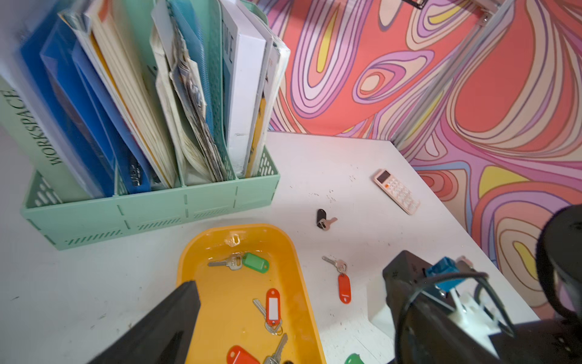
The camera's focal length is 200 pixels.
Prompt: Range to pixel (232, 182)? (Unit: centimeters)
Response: The camera is 34.0 centimeters from pixel (232, 182).

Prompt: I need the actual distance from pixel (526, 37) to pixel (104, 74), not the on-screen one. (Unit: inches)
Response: Somewhere around 35.9 inches.

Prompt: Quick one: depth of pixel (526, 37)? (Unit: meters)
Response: About 0.533 meters.

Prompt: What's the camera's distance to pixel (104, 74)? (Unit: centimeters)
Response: It's 22.3 centimeters away.

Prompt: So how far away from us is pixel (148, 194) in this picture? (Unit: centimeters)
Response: Pixel (148, 194) sits about 28.2 centimeters away.

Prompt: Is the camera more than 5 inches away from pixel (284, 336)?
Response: Yes

